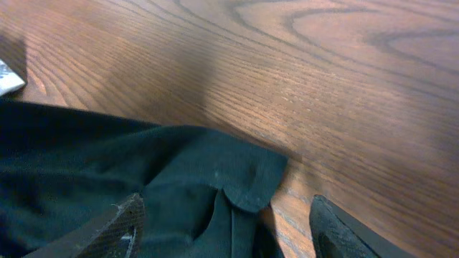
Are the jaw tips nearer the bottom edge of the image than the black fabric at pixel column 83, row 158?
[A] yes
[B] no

[A]

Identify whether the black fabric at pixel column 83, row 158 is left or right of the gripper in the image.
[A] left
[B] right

[A]

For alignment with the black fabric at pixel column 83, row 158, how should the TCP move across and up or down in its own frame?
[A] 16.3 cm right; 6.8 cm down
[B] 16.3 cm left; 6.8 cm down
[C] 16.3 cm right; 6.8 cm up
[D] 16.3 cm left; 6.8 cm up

[B]

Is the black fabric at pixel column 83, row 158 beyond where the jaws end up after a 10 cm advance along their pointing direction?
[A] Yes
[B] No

[A]

